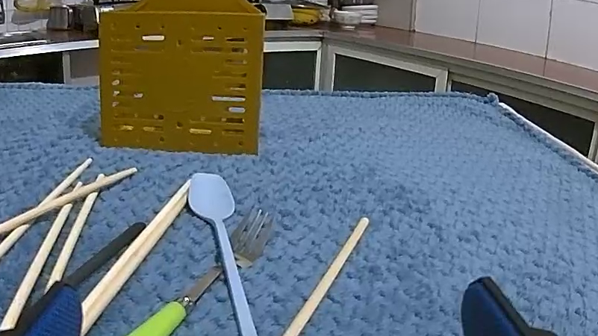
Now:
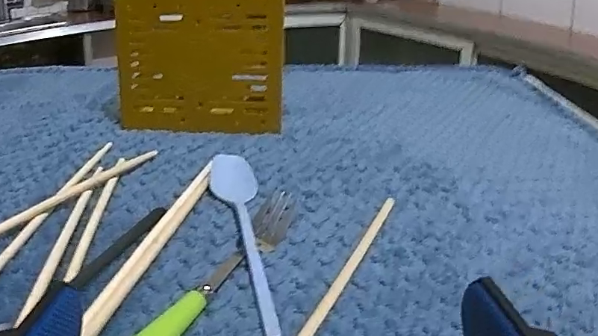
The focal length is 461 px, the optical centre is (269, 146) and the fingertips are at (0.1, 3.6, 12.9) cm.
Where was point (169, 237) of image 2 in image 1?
[149, 251]
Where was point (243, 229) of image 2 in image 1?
[221, 245]
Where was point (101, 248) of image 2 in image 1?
[81, 260]
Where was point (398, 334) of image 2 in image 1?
out of view
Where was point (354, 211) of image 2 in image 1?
[330, 230]
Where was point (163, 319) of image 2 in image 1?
[143, 329]
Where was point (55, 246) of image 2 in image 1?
[36, 257]
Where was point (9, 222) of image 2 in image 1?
out of view
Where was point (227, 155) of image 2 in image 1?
[205, 174]
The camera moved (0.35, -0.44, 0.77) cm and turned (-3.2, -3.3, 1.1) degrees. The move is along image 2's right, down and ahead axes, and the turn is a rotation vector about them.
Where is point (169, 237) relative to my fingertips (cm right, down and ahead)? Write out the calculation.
In image 1: (149, 251)
Lens distortion: too large to triangulate
Estimated depth ≈ 26.3 cm
Right of the camera ≈ -5.9 cm
Down from the camera ≈ 5.3 cm
Offset = (right, down, depth) - fingertips = (-5.9, 5.3, 26.3) - (0.1, 3.6, 12.9) = (-6.0, 1.7, 13.4) cm
If I closed now, would that point be between the fingertips? no
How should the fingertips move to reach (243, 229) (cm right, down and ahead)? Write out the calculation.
In image 1: (221, 245)
Lens distortion: small
With the camera's turn undone = (221, 245) rotated by (3.2, 3.3, -1.1) degrees = (250, 219)
Shift in y = 219 - 229 = -10 px
Pixels from centre = 219 - 146 = 73 px
Depth = (focal length * move down - pixels from centre * move ahead) / shift = (461 * (-0.44) - 73 * 0.77) / (-10) = (-202.84 - 56.21) / (-10) = -259.05 / (-10) = 25.9 cm
Right of the camera = (x - centre x) * depth / focal length = (243 - 269) * 25.9 / 461 = -1.5 cm
Down from the camera = (y - centre y) * depth / focal length = (229 - 146) * 25.9 / 461 = 4.7 cm
Offset = (right, down, depth) - fingertips = (-1.5, 4.7, 25.9) - (0.1, 3.6, 12.9) = (-1.6, 1.1, 13.0) cm
If I closed now, would that point be between the fingertips? no
